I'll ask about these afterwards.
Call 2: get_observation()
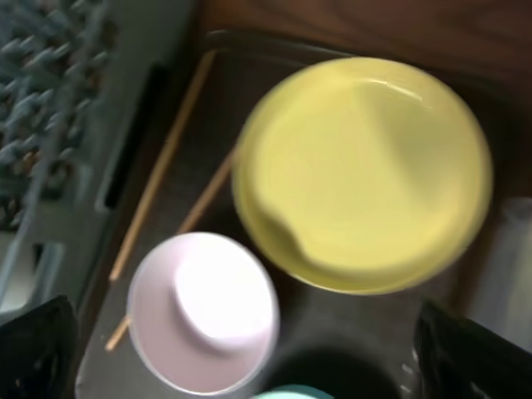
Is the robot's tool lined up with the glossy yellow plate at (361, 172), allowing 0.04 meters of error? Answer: no
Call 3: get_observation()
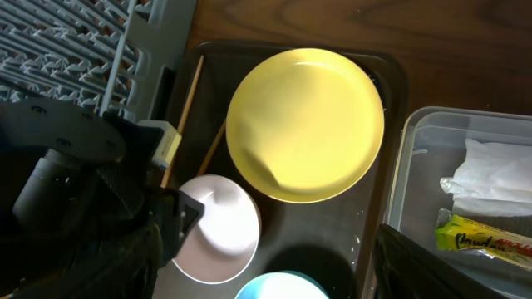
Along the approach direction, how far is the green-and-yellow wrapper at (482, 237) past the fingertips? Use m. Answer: That'd be 0.126 meters.
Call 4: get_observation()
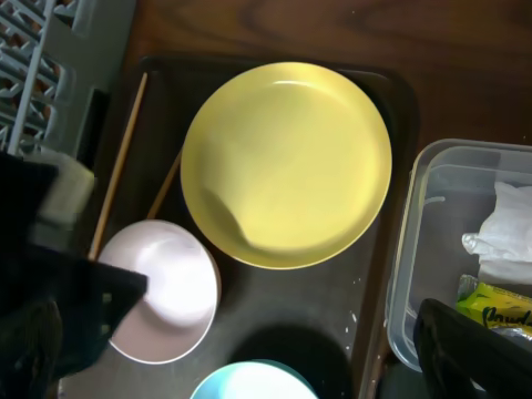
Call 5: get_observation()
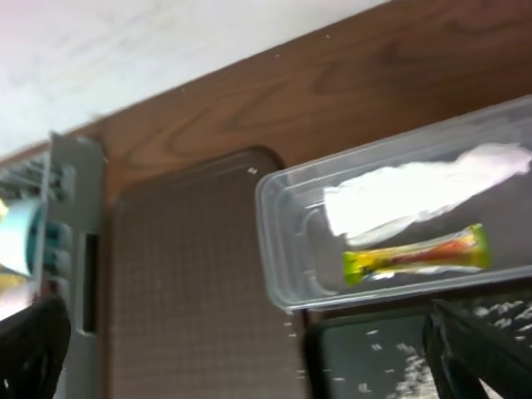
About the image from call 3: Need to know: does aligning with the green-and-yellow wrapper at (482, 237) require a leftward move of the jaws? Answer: no
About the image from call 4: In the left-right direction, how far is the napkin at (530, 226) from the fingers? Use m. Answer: 0.206 meters right, more or less.
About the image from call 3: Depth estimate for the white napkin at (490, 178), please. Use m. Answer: The camera is 0.248 meters from the white napkin at (490, 178).
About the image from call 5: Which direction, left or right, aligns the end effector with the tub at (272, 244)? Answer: For the tub at (272, 244), it's right.
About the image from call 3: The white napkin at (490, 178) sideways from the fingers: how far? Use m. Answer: Probably 0.210 meters right.
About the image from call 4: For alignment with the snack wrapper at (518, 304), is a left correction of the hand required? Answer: no
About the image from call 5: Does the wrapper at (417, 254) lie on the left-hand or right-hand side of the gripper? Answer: Should be right.
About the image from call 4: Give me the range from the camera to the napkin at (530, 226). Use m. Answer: Estimated at 0.248 meters.
